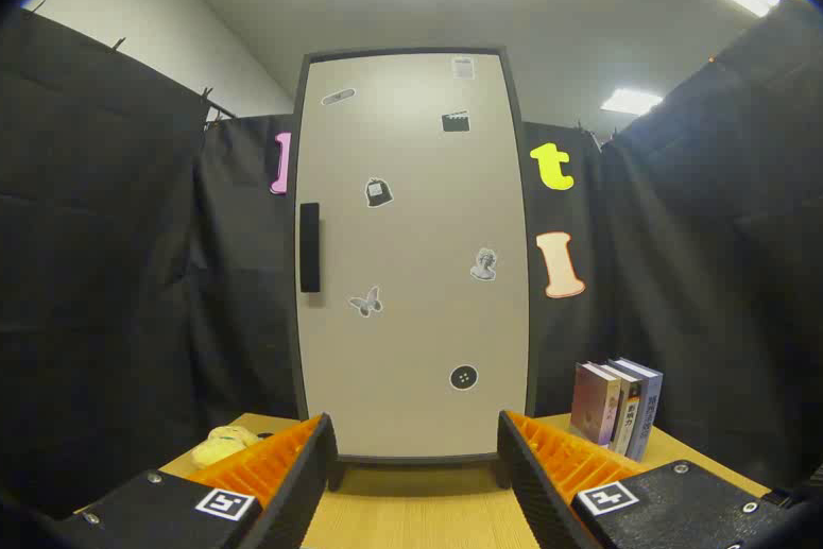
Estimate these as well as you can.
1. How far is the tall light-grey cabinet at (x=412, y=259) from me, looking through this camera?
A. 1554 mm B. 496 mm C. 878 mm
B. 496 mm
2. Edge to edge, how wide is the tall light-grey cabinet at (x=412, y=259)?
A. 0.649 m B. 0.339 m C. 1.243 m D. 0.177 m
B. 0.339 m
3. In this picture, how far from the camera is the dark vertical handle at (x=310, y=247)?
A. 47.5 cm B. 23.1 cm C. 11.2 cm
A. 47.5 cm
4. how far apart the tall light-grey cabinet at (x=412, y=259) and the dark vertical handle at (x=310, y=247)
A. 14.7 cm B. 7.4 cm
A. 14.7 cm
